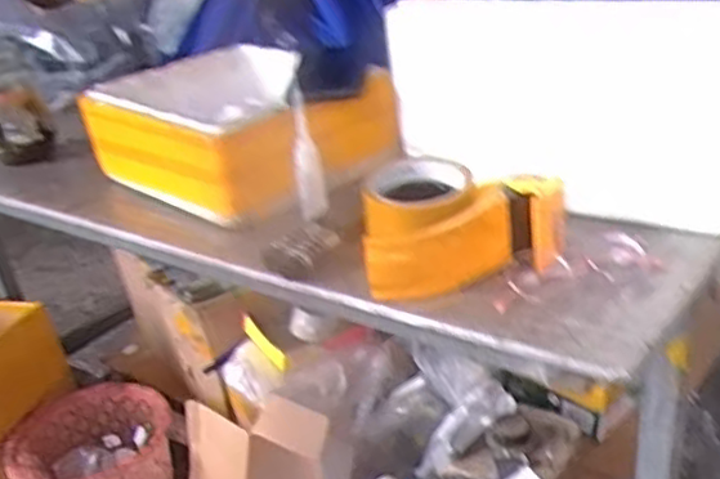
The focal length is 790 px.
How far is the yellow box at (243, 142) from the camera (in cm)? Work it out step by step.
Edge pixels: (101, 171), (395, 94)
Physical size ≈ 34.2 cm
Apparent size = √((395 − 101)² + (171 − 94)²) = 304 px
Distance = focal length × physical size / apparent size = 790 × 34.2 / 304 = 88.9 cm
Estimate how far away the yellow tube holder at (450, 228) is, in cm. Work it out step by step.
Edge pixels: (364, 228), (563, 228)
Physical size ≈ 16.5 cm
Apparent size = 563 − 364 = 199 px
Distance = focal length × physical size / apparent size = 790 × 16.5 / 199 = 65.5 cm
